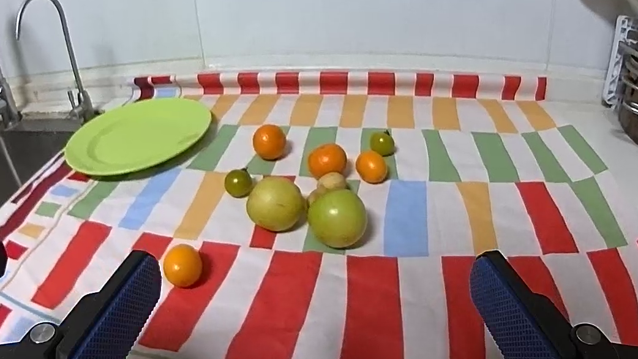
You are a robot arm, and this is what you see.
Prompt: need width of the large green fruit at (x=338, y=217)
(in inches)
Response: 1.9 inches

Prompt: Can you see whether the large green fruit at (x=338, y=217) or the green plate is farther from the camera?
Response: the green plate

